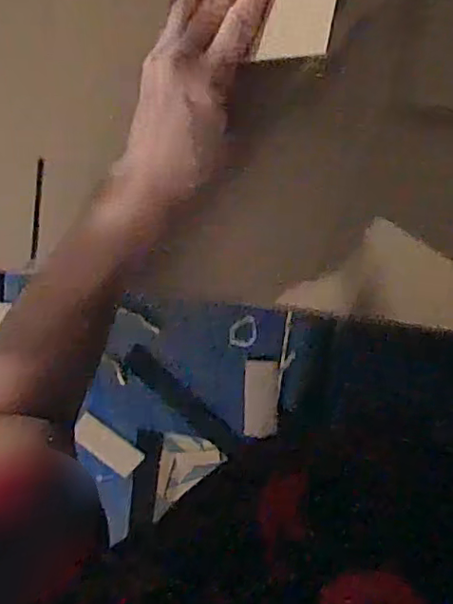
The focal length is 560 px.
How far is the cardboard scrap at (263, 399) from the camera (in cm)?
60.3
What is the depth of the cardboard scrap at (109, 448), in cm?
62.6
